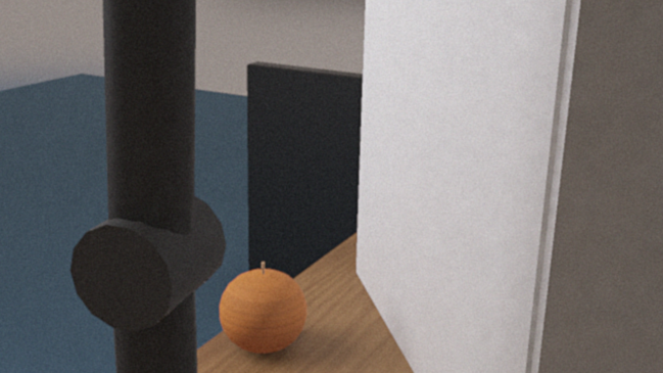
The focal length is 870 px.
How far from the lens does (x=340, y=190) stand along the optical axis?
9.065 ft

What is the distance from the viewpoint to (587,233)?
1.494 ft

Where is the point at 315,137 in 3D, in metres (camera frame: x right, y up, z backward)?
(-0.051, 0.155, -2.753)

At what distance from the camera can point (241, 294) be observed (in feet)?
2.310

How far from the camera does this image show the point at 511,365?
1.655ft

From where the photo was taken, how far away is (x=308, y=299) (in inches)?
32.79

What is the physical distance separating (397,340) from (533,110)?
1.116 feet

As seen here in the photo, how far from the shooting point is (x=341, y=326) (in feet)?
2.561

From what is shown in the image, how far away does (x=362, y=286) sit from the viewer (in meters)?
0.865

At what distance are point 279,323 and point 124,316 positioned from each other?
0.269 metres

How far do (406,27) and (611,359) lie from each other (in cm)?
32.1

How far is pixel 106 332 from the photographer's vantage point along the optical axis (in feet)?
8.513

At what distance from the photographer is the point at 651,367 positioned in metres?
0.492

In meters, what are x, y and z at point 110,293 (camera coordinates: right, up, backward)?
(-0.111, -0.054, -0.440)

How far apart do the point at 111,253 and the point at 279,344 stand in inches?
11.85

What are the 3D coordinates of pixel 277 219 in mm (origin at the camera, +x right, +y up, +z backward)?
(-181, -109, -2901)
